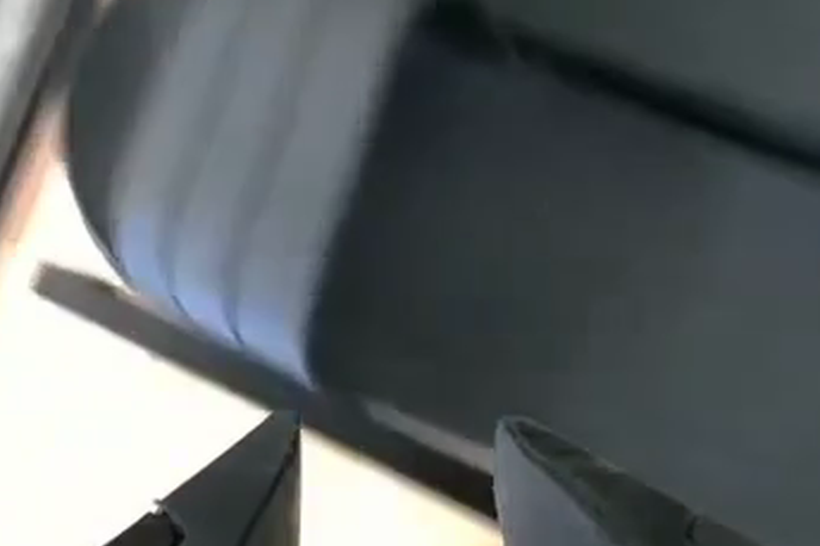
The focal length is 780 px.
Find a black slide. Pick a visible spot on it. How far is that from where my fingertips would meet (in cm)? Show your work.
Where the fingertips would meet: pixel (400, 447), depth ≈ 11.0 cm
Black slide: pixel (430, 222), depth ≈ 18.1 cm
Ahead = object depth - fingertip depth = 18.1 - 11.0 = 7.1 cm
Right of the fingertips ≈ 1.4 cm
Down from the fingertips ≈ -4.0 cm
Distance = √(ahead² + right² + down²) = √(7.1² + 1.4² + (-4.0)²) = 8.3 cm
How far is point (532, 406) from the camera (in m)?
0.173
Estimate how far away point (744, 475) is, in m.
0.154
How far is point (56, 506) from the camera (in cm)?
42.4
